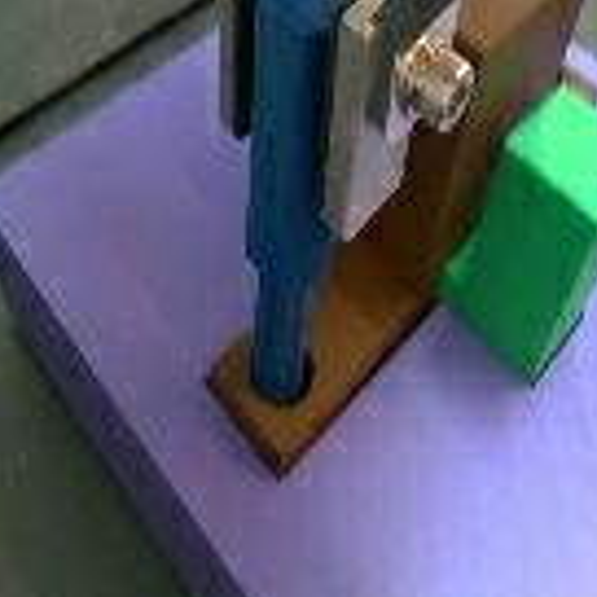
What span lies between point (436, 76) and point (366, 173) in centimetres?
2.3

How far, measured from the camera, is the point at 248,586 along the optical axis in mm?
179

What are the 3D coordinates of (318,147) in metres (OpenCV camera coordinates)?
(0.004, -0.023, 0.138)

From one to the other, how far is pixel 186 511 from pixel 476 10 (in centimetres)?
12.4

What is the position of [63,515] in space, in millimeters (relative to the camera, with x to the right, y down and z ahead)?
(-83, 57, 238)

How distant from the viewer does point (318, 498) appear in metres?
0.192

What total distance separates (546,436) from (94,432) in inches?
5.85

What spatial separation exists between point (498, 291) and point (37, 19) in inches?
9.61

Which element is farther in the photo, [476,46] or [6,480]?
[6,480]

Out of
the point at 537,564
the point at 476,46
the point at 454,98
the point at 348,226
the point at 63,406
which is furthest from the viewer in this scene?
the point at 63,406

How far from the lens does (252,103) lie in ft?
0.467

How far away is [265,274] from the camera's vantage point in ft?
0.541

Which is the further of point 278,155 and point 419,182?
point 419,182

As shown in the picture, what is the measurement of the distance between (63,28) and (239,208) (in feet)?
0.511

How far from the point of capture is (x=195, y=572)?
20.8 cm

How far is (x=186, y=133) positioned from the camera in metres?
0.257

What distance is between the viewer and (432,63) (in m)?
0.111

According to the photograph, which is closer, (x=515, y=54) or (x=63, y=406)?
(x=515, y=54)

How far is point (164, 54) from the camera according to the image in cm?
36.4

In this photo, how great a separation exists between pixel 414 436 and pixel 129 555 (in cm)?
10.3

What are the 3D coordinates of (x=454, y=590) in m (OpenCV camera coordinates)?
(0.041, 0.057, 0.183)

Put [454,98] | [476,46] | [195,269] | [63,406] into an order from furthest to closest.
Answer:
[63,406], [195,269], [476,46], [454,98]

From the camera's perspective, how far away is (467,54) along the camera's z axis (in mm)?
166
